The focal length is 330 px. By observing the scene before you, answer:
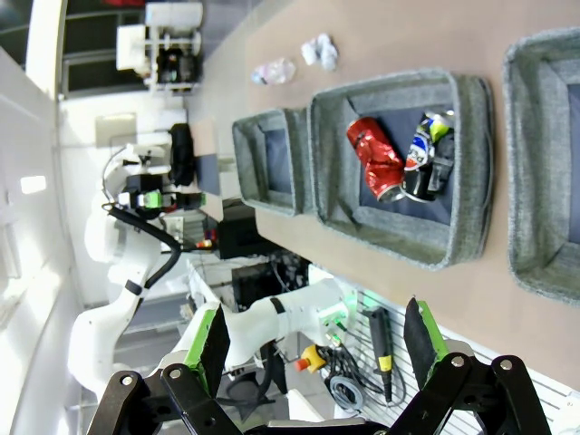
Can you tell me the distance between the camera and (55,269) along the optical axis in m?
3.928

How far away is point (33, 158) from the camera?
3.570m

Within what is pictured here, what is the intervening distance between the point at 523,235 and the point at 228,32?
4.070m

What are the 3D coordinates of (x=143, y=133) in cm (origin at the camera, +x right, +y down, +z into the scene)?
(-264.4, -169.0, 553.5)

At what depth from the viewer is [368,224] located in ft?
1.782

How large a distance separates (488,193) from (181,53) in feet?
17.398

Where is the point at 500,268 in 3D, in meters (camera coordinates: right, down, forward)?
(0.256, 0.051, 0.342)

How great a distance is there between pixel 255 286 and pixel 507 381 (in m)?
2.870

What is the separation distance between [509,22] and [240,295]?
279.0 cm

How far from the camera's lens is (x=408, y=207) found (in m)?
0.464

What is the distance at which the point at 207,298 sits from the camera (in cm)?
227.3

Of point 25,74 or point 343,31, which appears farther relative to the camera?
point 25,74

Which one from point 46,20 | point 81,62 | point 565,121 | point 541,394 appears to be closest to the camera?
point 565,121

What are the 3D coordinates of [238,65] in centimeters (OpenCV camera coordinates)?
(-53.8, -174.2, 330.3)

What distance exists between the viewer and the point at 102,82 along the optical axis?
490.4 cm

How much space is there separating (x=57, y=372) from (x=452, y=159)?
4113mm

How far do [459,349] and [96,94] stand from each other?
638.5 centimetres

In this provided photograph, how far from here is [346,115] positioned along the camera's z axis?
0.537 m

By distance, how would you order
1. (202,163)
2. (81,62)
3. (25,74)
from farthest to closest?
(81,62)
(25,74)
(202,163)

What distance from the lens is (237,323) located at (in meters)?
0.766

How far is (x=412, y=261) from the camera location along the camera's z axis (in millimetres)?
370

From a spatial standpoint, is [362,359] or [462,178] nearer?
[462,178]
